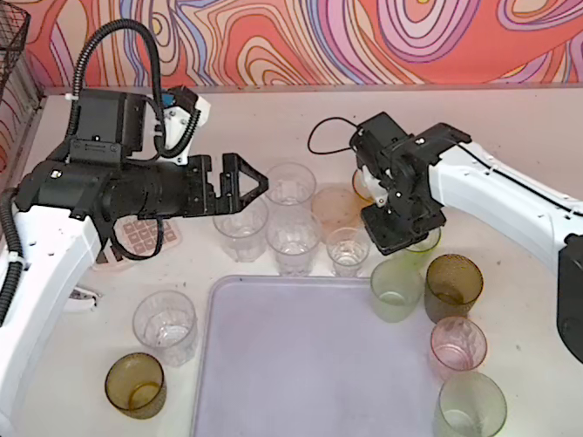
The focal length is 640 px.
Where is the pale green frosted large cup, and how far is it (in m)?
(471, 408), 0.837 m
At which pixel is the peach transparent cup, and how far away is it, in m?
(333, 207), 1.006 m
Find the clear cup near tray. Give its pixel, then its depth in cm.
(166, 321), 91.6 cm
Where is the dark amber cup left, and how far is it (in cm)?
(136, 385), 85.7 cm
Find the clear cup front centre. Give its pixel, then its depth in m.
(293, 234), 1.005 m
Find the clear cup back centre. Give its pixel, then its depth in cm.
(290, 185), 104.8 cm
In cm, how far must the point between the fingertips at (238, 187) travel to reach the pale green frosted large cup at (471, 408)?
42.2
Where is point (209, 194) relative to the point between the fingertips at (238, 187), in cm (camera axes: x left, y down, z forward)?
2.0, 0.3, -9.9
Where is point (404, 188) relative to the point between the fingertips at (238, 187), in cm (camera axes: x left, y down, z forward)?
-19.4, -0.2, -7.3
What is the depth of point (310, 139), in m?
0.820
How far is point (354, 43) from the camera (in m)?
1.198
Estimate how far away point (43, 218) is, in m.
0.525
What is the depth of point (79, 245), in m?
0.523
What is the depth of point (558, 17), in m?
1.151
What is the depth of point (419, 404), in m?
0.859
